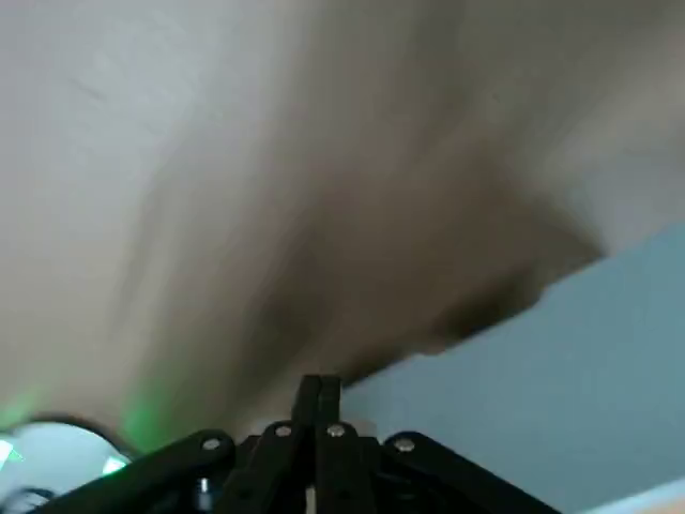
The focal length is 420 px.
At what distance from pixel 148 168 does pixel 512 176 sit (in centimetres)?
37.0

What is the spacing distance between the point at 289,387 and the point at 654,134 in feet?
1.735

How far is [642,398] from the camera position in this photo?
0.764 ft

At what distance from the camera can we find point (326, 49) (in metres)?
0.359

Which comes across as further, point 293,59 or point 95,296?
point 95,296

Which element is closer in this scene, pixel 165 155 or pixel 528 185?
pixel 165 155

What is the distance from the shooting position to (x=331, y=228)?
45.5 cm

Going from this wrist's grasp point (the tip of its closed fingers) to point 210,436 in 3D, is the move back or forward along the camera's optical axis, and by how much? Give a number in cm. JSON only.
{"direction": "back", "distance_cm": 2.6}

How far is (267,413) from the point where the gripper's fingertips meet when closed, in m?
0.505

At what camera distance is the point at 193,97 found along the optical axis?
372mm

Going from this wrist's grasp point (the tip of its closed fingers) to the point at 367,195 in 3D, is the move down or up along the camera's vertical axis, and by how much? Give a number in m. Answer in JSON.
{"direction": "up", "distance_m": 0.121}

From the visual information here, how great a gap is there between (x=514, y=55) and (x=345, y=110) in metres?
0.160

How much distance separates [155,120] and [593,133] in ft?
1.403

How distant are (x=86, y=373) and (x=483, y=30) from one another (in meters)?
0.609

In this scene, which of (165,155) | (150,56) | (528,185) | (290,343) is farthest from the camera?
(290,343)

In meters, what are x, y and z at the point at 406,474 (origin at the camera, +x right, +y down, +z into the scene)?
(0.014, 0.050, 0.097)

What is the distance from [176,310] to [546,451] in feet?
1.364

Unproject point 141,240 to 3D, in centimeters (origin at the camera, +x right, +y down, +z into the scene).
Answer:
(-21.8, -2.4, 44.5)

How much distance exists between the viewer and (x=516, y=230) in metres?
0.474

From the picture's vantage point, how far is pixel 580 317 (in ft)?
0.959

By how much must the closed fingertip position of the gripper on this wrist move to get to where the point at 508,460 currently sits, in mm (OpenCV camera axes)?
(110, 72, 98)

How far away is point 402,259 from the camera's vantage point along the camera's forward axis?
0.485m

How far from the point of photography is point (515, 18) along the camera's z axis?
355 mm

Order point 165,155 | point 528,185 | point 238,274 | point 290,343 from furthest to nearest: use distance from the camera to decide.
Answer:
point 290,343, point 238,274, point 528,185, point 165,155

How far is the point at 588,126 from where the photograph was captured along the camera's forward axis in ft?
1.355

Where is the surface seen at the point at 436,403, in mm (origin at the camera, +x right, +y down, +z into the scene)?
(71, 108, 319)

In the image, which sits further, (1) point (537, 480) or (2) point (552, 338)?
(2) point (552, 338)
